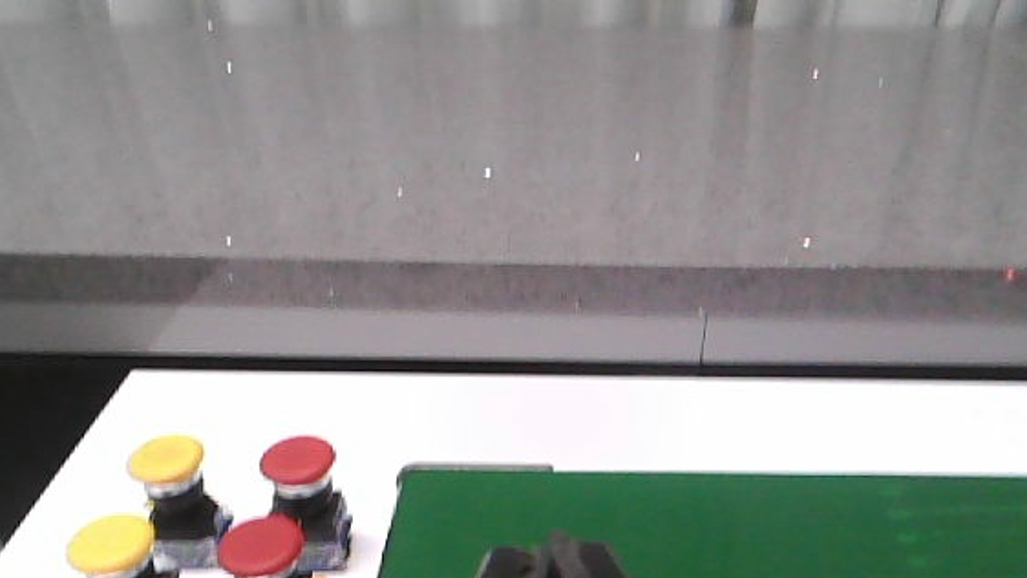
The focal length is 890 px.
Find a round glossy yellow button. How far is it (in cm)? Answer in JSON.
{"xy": [169, 458], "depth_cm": 46.0}
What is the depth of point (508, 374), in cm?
65.0
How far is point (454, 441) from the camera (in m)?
0.583
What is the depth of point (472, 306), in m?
0.612
